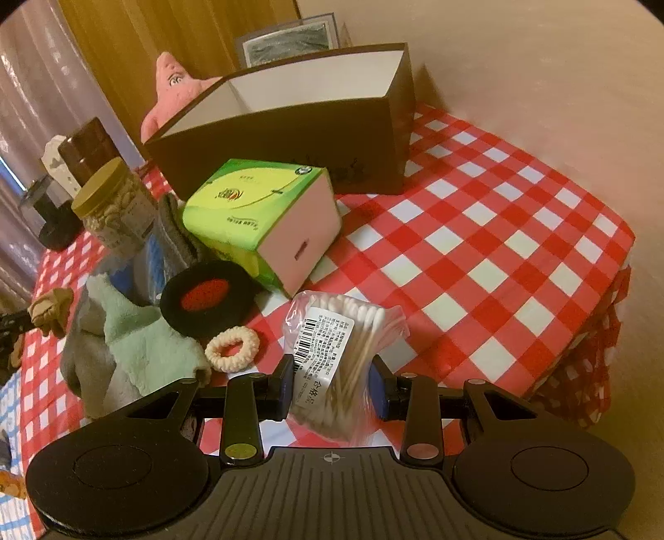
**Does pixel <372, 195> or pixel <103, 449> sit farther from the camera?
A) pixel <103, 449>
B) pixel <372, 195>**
B

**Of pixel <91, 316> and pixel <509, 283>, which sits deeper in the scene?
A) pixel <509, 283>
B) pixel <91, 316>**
B

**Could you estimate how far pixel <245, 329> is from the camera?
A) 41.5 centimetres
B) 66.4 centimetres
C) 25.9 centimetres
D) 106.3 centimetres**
C

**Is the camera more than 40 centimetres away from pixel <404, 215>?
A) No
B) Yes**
A

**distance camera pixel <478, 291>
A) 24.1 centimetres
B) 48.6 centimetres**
A

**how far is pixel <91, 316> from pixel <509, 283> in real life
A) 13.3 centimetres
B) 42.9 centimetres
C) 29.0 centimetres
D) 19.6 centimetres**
B

